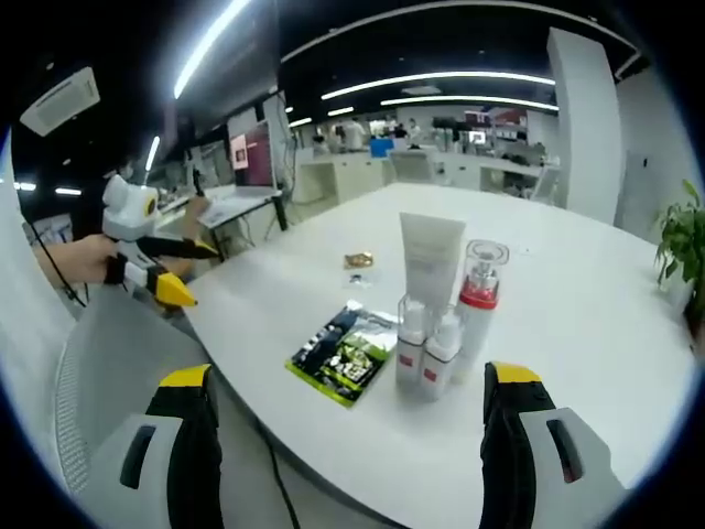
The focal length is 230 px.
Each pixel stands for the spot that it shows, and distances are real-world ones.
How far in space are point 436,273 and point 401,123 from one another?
5.720m

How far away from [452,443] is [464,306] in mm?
147

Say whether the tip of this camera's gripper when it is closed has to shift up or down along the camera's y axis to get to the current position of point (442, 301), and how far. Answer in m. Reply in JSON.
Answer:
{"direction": "up", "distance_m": 0.021}

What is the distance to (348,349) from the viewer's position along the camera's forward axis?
12.13 inches

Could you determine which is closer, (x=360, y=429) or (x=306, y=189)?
(x=360, y=429)

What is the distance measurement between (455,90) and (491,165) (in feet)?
11.162

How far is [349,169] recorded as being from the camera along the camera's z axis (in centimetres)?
282.2

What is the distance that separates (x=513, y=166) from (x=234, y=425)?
2.855m

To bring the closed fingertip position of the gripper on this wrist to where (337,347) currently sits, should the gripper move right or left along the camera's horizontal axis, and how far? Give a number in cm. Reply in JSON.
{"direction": "left", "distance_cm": 2.7}

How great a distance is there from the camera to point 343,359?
0.294 meters

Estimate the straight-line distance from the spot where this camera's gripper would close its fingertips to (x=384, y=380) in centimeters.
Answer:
16.0

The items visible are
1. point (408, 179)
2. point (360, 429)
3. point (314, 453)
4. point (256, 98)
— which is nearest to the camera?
point (314, 453)

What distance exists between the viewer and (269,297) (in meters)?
0.444

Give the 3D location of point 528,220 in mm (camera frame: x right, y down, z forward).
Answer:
(611, -152, 613)

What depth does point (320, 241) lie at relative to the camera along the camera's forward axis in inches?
25.28

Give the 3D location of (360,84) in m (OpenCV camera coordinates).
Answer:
(0.261, -3.916, 3.932)

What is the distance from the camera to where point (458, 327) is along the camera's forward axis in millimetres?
173

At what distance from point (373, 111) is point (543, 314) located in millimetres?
5585

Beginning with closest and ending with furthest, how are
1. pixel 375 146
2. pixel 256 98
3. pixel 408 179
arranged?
pixel 256 98 < pixel 408 179 < pixel 375 146

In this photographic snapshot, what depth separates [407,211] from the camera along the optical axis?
78.6 centimetres

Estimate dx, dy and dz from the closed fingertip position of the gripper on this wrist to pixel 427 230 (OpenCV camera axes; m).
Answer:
(0.058, -0.086, 0.066)

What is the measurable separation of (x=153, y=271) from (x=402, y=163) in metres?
2.114

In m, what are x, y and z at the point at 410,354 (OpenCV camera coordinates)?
(0.061, 0.087, 0.213)

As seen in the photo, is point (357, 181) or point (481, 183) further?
point (357, 181)

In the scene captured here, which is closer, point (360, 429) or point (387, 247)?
point (360, 429)

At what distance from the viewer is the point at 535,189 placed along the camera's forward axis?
1243 mm

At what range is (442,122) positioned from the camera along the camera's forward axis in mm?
4176
